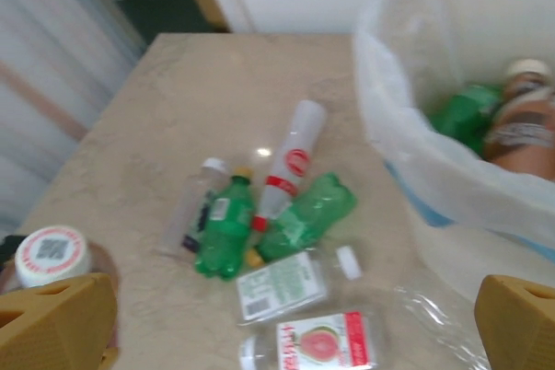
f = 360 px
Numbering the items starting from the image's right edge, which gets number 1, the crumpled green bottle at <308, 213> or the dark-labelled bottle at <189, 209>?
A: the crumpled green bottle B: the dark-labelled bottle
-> A: the crumpled green bottle
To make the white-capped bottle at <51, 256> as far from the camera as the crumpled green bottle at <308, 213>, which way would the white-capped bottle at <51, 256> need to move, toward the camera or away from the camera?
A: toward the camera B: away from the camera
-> B: away from the camera
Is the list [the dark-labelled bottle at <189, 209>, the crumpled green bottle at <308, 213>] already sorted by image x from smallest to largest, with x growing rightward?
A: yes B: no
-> A: yes
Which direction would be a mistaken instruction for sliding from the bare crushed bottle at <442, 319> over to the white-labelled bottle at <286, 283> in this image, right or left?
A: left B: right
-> B: right
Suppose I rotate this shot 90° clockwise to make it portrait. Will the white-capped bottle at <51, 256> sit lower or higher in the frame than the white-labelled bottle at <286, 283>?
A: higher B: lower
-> A: higher
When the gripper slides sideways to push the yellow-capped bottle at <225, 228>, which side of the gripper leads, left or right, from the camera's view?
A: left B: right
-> A: left
